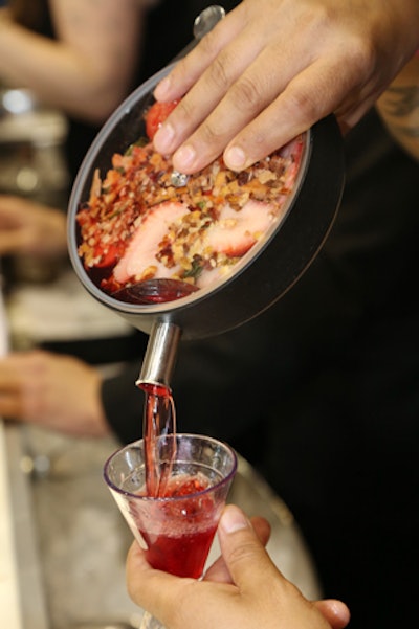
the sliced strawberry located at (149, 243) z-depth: 752 mm
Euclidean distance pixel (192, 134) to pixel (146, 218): 53 mm
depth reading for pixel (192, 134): 754 mm
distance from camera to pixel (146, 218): 762 mm
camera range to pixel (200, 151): 745 mm
